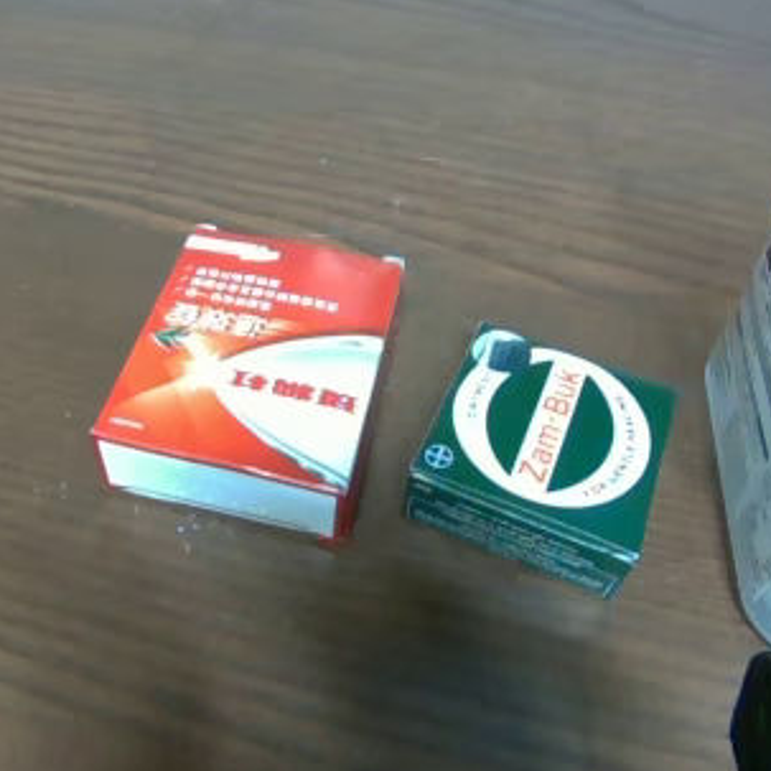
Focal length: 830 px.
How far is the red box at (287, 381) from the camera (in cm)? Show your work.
Real span ~ 7.0 cm
Endpoints: (136, 345), (373, 402)
Apparent span = sqrt((373 - 136)**2 + (402 - 345)**2) = 244 px
Depth = focal length * real span / apparent span = 830 * 7.0 / 244 = 23.8 cm
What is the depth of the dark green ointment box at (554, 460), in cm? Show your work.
Real span ~ 6.1 cm
Endpoints: (437, 413), (650, 498)
Apparent span = sqrt((650 - 437)**2 + (498 - 413)**2) = 229 px
Depth = focal length * real span / apparent span = 830 * 6.1 / 229 = 22.1 cm
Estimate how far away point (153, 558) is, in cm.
23.1
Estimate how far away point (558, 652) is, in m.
0.22
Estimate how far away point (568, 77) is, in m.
0.39
